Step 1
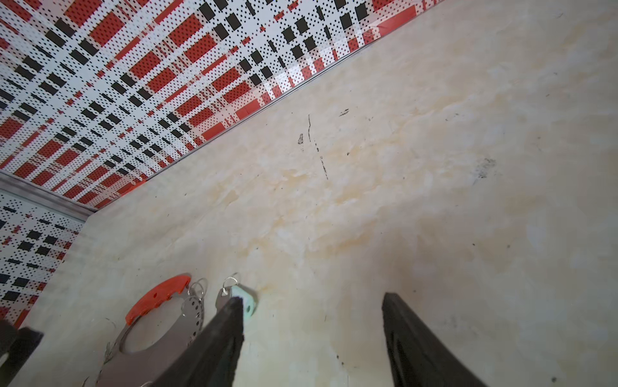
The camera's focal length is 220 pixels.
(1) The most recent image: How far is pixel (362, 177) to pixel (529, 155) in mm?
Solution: 139 mm
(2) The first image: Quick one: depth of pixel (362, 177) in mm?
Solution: 245 mm
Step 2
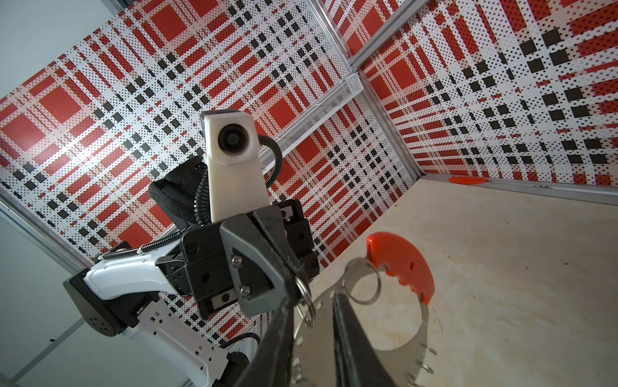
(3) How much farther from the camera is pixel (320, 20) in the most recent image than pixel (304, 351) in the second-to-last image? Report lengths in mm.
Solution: 529 mm
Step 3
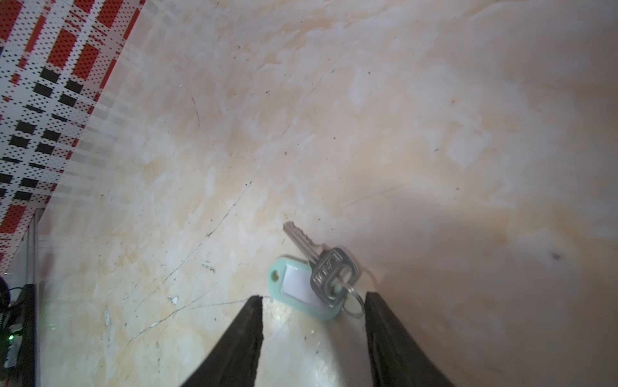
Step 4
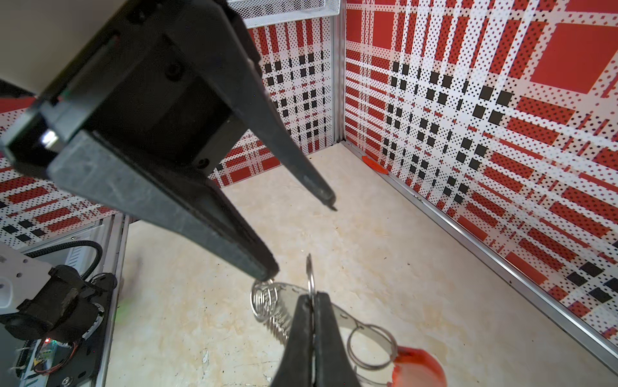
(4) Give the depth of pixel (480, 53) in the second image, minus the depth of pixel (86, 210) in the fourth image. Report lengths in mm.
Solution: -167 mm
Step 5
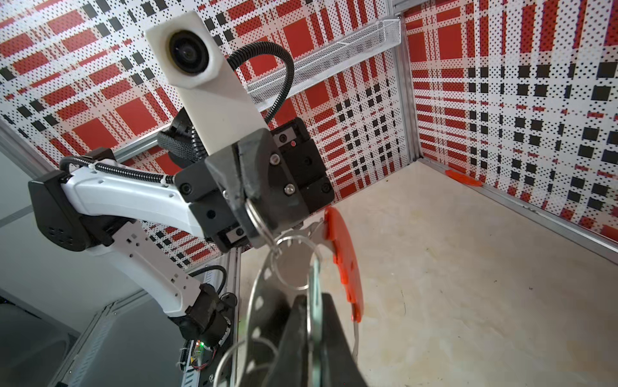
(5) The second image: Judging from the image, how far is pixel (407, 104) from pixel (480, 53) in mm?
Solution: 255 mm
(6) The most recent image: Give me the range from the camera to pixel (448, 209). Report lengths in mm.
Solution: 574 mm
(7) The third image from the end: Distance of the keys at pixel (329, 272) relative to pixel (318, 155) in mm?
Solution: 65 mm
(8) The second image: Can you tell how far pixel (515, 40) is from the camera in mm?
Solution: 378 mm
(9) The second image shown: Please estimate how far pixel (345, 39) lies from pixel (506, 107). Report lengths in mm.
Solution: 495 mm
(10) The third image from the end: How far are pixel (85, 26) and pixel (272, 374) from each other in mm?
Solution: 676 mm
